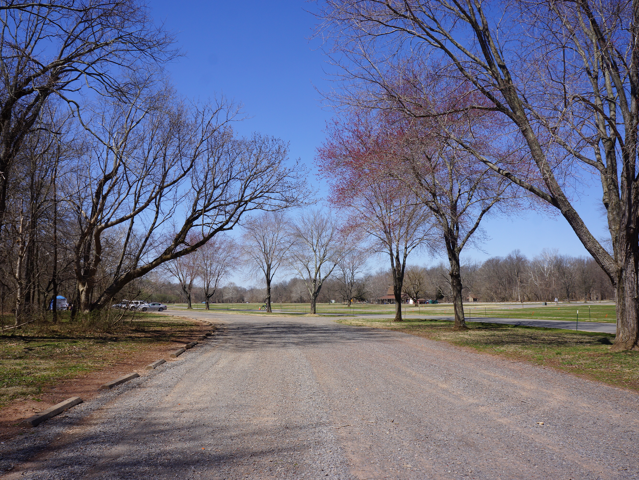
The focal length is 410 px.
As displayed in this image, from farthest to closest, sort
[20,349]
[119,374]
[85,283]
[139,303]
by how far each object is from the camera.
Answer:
[139,303], [85,283], [20,349], [119,374]

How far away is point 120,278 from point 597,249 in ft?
53.8

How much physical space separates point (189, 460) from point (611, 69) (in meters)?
11.6

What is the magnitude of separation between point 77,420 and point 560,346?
40.3ft

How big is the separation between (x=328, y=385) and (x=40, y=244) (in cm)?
1791

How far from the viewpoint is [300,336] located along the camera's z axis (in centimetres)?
1702

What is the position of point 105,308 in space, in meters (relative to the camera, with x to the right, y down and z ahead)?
(-8.60, 2.75, 16.35)

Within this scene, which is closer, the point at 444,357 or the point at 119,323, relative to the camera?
the point at 444,357

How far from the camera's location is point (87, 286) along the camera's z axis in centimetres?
1655

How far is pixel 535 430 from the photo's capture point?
15.3ft

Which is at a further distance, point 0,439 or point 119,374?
point 119,374

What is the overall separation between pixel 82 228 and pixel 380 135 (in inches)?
495

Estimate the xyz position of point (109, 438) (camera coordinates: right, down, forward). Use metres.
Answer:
(-2.24, 2.11, 4.34)

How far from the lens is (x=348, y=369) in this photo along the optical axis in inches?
347

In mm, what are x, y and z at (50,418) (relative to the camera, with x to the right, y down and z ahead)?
(-3381, 2245, 5108)

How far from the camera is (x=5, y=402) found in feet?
18.5

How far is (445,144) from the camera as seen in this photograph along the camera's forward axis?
11.7m

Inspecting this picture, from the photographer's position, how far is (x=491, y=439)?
4.35m

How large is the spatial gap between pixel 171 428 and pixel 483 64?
11.3m

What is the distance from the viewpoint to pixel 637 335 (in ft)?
33.5

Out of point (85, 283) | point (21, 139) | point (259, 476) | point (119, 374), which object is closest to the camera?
point (259, 476)

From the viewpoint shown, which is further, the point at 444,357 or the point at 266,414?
the point at 444,357

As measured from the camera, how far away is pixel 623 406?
19.0 feet
